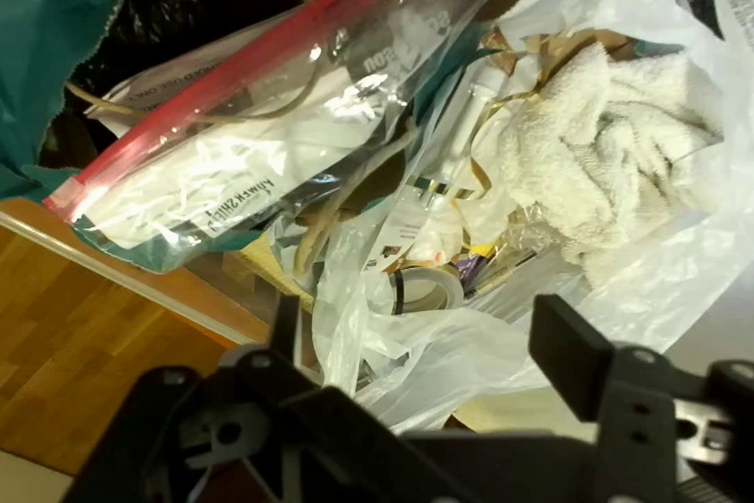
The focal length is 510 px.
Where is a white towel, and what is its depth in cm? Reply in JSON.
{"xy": [593, 142], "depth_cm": 34.4}
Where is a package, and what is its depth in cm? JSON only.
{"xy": [286, 121], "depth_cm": 24.6}
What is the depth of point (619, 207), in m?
0.34
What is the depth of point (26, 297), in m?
1.76
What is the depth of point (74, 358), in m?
1.95
